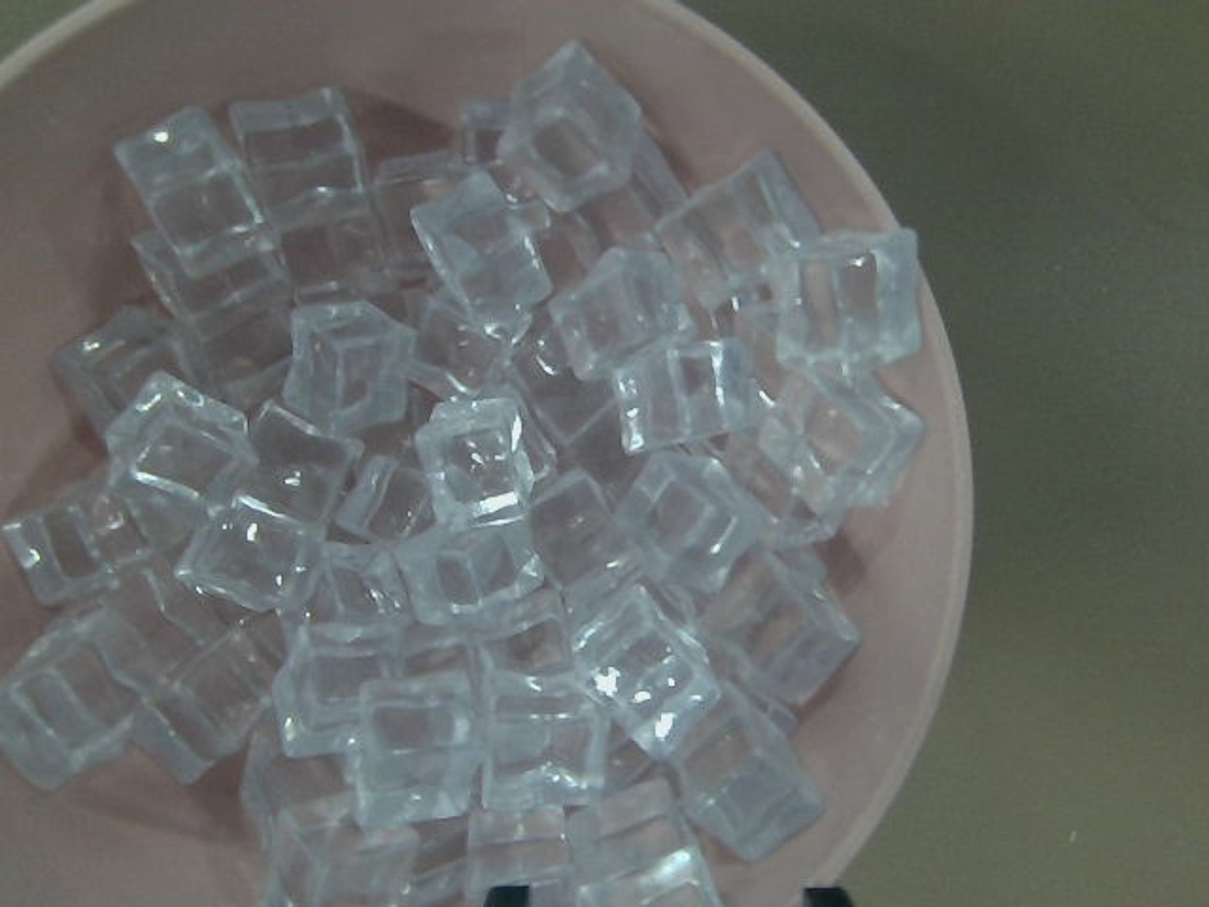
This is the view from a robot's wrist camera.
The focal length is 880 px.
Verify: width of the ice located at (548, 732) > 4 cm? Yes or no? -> No.
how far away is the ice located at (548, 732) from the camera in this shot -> 0.180 m.
